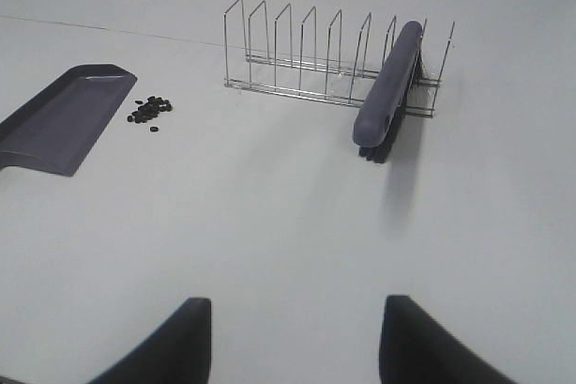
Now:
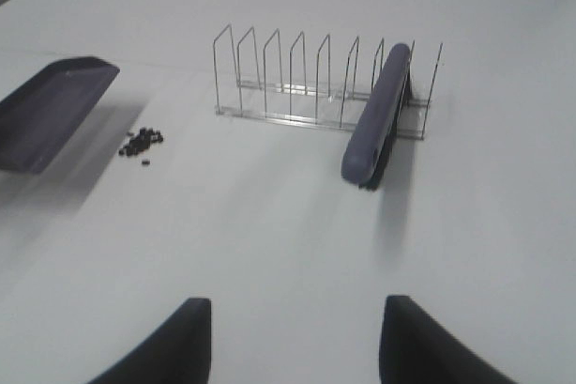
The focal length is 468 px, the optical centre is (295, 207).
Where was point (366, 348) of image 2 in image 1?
[370, 314]
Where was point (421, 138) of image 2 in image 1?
[430, 115]
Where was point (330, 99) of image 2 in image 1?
[340, 75]
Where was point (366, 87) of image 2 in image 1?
[376, 66]
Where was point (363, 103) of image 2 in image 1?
[372, 80]
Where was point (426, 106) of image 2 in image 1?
[436, 85]
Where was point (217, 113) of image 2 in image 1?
[225, 85]
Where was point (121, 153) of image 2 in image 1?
[129, 120]
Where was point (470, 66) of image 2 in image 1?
[481, 47]
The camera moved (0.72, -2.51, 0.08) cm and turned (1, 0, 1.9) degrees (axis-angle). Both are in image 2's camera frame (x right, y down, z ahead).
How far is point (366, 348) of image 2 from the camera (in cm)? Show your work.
Same point in image 1: (370, 314)
Lens distortion: small
With the camera's turn undone = (370, 314) rotated by (-1, 0, -1.9) degrees = (374, 320)
Disparity in y = 320 - 348 = -28 px
Pixels from centre = 320 - 207 = 113 px
Depth = (focal length * move down - pixels from centre * move ahead) / disparity = (468 * (-2.51) - 113 * 0.08) / (-28) = (-1174.68 - 9.04) / (-28) = -1183.72 / (-28) = 42.3 cm
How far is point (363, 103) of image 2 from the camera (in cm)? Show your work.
Same point in image 1: (372, 80)
Lens distortion: small
With the camera's turn undone = (372, 80) rotated by (-1, 0, -1.9) degrees = (368, 86)
Disparity in y = 86 - 103 = -17 px
Pixels from centre = 86 - 207 = -121 px
Depth = (focal length * move down - pixels from centre * move ahead) / disparity = (468 * (-2.51) - (-121) * 0.08) / (-17) = (-1174.68 - (-9.68)) / (-17) = -1165 / (-17) = 68.5 cm
